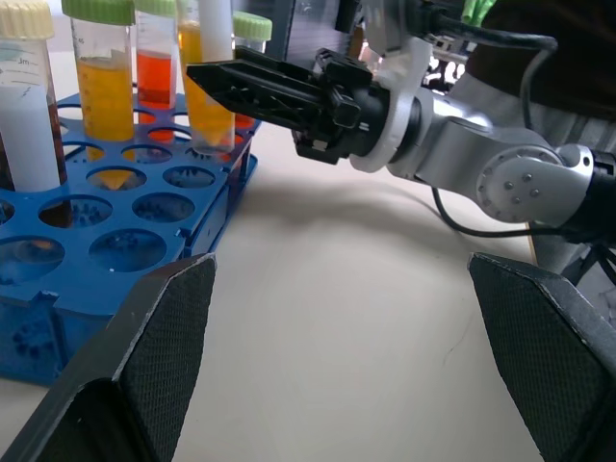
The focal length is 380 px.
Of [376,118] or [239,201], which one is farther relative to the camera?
[239,201]

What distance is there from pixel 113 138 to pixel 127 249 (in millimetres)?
104

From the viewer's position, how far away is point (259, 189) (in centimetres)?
31.4

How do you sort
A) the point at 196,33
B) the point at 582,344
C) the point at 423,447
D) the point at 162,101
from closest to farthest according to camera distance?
the point at 582,344
the point at 423,447
the point at 196,33
the point at 162,101

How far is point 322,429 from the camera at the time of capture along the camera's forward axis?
156 mm

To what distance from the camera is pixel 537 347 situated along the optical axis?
71 mm

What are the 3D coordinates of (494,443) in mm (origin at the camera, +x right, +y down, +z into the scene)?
(82, 93, 167)

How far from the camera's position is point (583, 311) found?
0.215 feet

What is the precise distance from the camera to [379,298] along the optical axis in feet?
0.76

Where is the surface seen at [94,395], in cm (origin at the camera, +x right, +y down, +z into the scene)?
(-3.1, 2.4, 5.5)

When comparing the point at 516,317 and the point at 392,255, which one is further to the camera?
the point at 392,255

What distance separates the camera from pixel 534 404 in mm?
72

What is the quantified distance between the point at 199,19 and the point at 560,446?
22.8 centimetres

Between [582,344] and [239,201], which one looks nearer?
[582,344]

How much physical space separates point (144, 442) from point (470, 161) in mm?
250

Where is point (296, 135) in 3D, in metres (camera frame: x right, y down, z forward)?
(-0.007, -0.063, 0.245)

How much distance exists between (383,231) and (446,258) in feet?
0.17

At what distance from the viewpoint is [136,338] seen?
60 millimetres

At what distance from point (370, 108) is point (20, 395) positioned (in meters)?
0.22

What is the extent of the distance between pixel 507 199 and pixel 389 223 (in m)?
0.09

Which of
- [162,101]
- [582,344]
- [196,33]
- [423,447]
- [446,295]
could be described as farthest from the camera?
[162,101]

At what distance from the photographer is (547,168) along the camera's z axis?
0.24 meters

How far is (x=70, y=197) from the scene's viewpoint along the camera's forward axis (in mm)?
179
